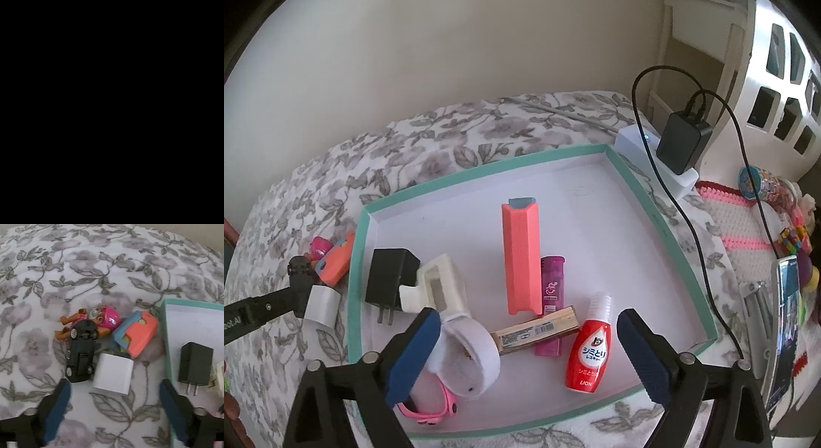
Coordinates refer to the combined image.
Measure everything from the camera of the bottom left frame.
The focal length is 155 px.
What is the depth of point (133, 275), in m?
0.25
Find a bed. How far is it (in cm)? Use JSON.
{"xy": [14, 320], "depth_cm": 21.6}
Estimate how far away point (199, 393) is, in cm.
18.7
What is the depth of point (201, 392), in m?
0.19
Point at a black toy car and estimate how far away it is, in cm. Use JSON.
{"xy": [81, 355], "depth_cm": 17.0}
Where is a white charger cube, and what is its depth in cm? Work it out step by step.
Location: (113, 377)
Opposite edges: (95, 368), (131, 376)
Size in pixels = √((131 - 95)² + (376 - 368)²) = 37 px
True size ≈ 4.3 cm
Distance from the camera = focal length × true size / size in pixels = 155 × 4.3 / 37 = 18.0 cm
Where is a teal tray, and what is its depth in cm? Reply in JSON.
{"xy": [167, 344], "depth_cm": 18.3}
